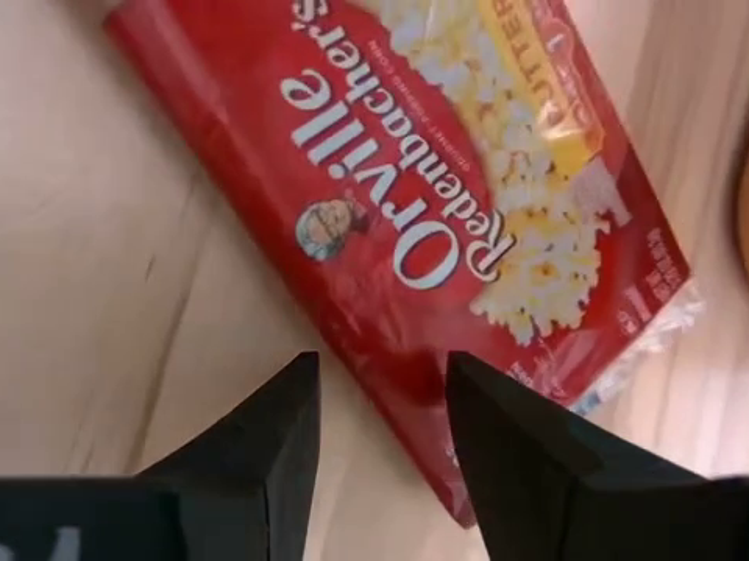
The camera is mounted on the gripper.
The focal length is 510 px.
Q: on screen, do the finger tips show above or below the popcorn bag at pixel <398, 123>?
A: Below.
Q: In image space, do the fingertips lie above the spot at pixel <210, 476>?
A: Yes.
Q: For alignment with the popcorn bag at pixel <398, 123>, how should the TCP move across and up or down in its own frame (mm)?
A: Right 1 mm, up 50 mm.
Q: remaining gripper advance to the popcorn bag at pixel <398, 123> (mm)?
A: 16 mm.
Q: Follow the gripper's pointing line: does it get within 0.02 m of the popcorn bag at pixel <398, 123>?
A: No.
